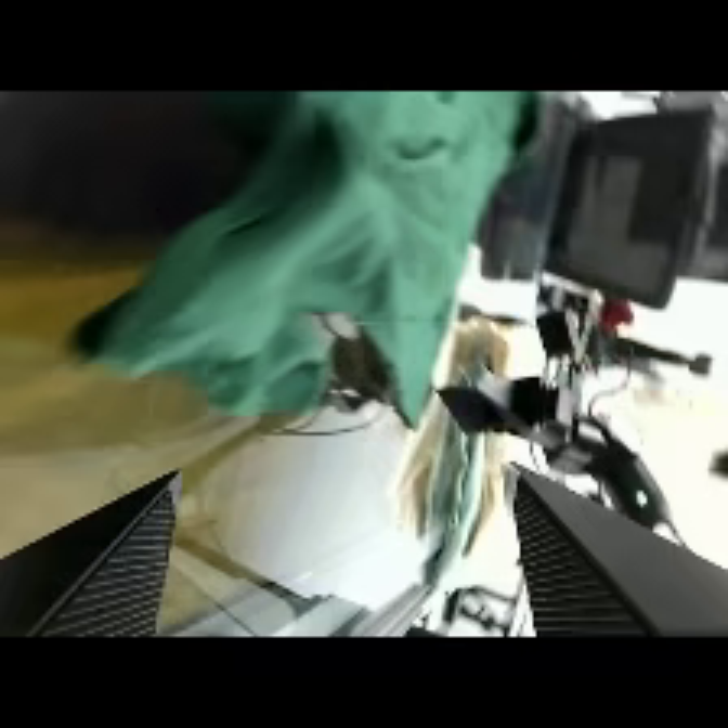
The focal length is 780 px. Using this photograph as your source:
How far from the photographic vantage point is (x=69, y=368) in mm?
295

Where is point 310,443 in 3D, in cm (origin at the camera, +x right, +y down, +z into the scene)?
(-2.0, 4.6, 53.9)

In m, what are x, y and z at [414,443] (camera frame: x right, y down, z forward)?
(0.079, 0.070, 0.821)

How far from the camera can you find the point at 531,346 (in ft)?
3.599

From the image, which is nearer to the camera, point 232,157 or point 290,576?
point 232,157

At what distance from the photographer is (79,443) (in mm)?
312

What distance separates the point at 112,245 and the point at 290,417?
0.220 meters

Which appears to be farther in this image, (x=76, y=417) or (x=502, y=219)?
(x=502, y=219)

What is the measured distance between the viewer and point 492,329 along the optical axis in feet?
3.381

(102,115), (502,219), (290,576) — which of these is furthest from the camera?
(502,219)

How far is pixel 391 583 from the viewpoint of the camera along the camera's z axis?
84.8cm

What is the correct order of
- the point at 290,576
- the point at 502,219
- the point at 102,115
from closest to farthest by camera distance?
the point at 102,115 < the point at 290,576 < the point at 502,219

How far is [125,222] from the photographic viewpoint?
0.298 m

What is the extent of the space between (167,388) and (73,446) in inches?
2.31

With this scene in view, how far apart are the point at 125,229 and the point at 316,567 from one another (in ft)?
1.246

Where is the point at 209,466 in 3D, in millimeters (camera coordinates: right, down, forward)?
(-69, 47, 414)

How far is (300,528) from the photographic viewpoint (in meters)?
0.562

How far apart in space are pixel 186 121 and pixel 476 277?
0.628 m

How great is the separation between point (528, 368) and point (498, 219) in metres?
0.267

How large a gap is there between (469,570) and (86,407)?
887mm

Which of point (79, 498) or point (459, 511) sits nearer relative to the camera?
point (79, 498)

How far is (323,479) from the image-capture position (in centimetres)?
58.4

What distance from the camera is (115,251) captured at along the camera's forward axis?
0.978 ft
